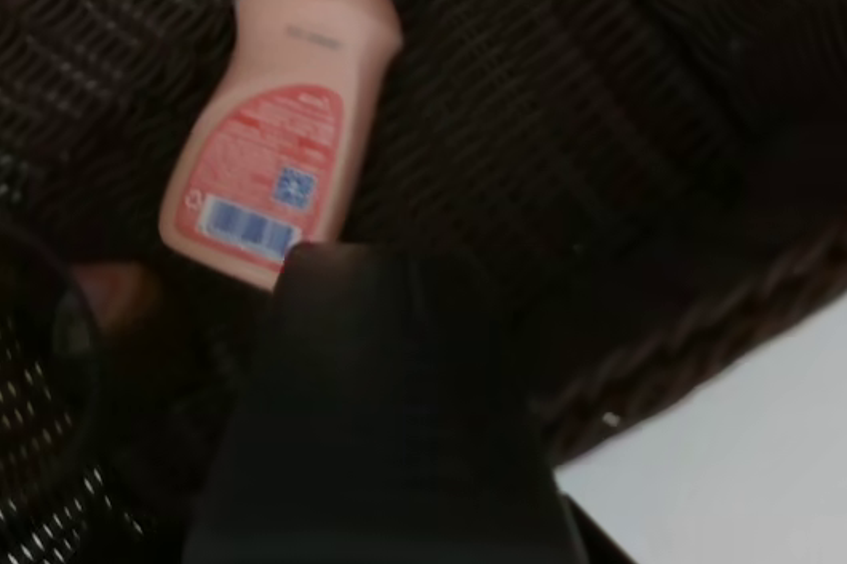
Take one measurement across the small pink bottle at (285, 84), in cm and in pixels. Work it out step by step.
Physical size ≈ 4.6 cm
Edges: (228, 63), (373, 117)
Size in the image = √((373 − 228)² + (117 − 63)²) = 155 px
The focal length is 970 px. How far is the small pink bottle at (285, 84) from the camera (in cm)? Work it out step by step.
Distance = focal length × physical size / size in the image = 970 × 4.6 / 155 = 28.8 cm
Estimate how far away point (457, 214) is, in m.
0.301
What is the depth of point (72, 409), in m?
0.326
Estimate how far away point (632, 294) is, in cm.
24.5
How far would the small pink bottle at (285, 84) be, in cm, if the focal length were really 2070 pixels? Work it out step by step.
Distance = focal length × physical size / size in the image = 2070 × 4.6 / 155 = 61.4 cm
